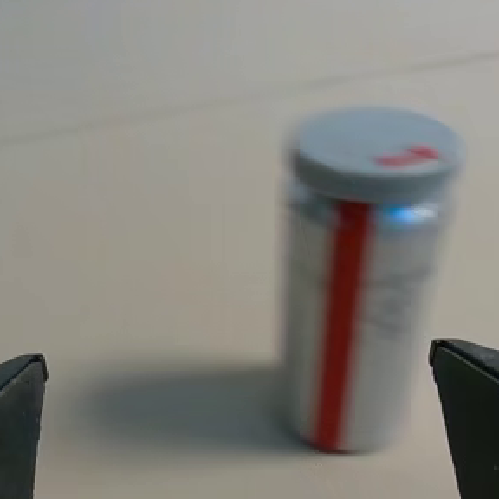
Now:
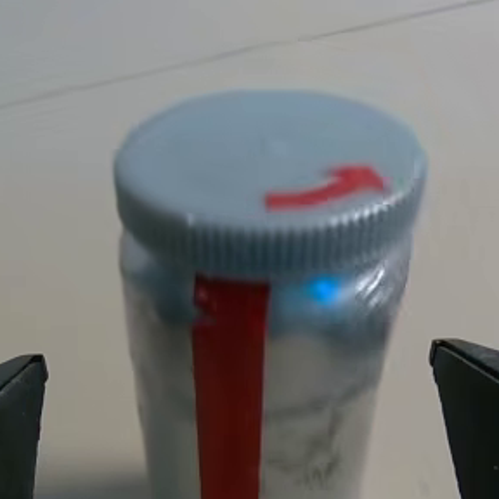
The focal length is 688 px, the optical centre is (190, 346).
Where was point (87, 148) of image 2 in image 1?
[211, 155]
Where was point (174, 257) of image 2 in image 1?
[321, 202]
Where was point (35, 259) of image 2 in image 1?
[179, 233]
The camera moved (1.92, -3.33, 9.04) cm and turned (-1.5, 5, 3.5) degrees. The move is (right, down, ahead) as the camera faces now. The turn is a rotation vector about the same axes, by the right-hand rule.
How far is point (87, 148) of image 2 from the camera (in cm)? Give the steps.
Same point in image 1: (211, 155)
Lens distortion: small
Corrected for the turn = (211, 155) rotated by (1.5, -5, -3.5) degrees = (138, 136)
Disparity in x = 138 - 87 = 51 px
Pixels from centre = 138 - 190 = -52 px
Depth = (focal length × move right - pixels from centre × move ahead) / disparity = (688 × 1.92 - (-52) × 9.04) / 51 = (1320.96 - (-470.08)) / 51 = 1791.04 / 51 = 35.1 cm
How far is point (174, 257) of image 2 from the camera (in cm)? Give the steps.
Same point in image 1: (321, 202)
Lens distortion: small
Corrected for the turn = (321, 202) rotated by (1.5, -5, -3.5) degrees = (251, 179)
Disparity in y = 179 - 257 = -78 px
Pixels from centre = 179 - 346 = -167 px
Depth = (focal length × move down - pixels from centre × move ahead) / disparity = (688 × (-3.33) - (-167) × 9.04) / (-78) = (-2291.04 - (-1509.68)) / (-78) = -781.36 / (-78) = 10.0 cm
